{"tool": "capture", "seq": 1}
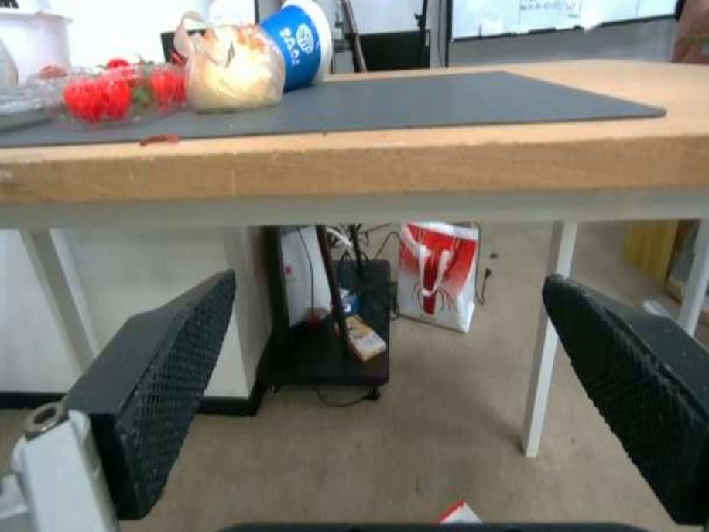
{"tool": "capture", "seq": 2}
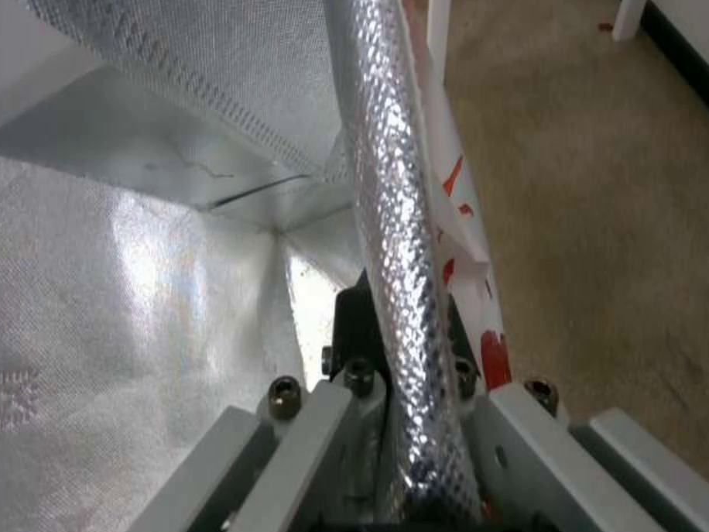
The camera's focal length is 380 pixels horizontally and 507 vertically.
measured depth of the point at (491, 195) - 83.4 cm
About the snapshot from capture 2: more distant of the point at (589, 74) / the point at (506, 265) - the point at (589, 74)
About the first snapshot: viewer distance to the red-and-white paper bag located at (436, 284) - 134.3 cm
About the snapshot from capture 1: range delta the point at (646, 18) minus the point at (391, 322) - 80.8 cm
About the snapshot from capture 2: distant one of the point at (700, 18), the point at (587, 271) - the point at (700, 18)
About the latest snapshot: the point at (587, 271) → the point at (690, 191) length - 27.1 cm
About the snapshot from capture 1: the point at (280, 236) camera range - 109.2 cm
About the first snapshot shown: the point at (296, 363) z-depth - 116.3 cm
